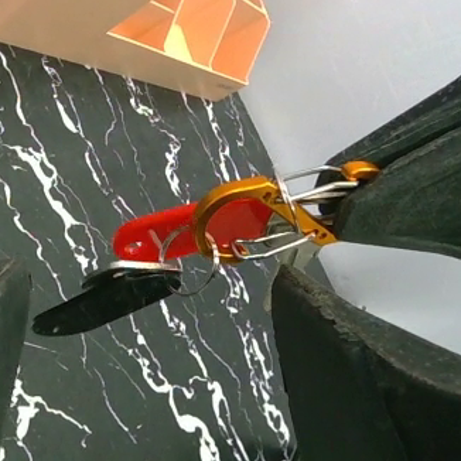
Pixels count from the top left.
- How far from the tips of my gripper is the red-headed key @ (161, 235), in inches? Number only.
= 0.8
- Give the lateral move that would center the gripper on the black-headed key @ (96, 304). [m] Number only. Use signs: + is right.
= -0.012
